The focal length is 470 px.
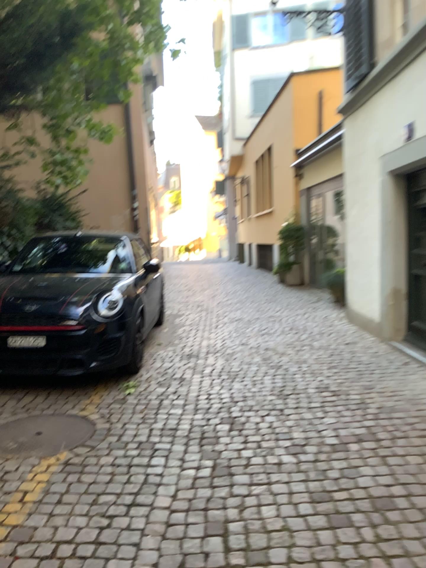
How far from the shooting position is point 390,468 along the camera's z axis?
2516mm

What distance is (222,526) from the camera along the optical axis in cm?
214

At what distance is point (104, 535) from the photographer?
211cm

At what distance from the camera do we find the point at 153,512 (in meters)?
2.27

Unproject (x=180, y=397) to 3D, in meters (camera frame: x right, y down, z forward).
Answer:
(-0.26, 0.97, 3.83)

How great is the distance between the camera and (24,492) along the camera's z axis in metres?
2.42

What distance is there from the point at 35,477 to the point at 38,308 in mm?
1927

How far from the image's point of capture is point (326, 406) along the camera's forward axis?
3.45 metres

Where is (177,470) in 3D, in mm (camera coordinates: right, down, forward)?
(-194, 1084, 2645)

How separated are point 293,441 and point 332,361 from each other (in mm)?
1772

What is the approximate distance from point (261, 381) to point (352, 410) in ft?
3.15

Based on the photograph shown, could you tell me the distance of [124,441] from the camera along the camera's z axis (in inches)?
118

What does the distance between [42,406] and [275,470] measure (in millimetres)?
1965

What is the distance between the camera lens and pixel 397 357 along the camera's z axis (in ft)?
15.0

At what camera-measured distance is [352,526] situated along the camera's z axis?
2.07 m

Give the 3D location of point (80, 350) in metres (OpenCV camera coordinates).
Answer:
(-1.15, 0.63, 4.10)
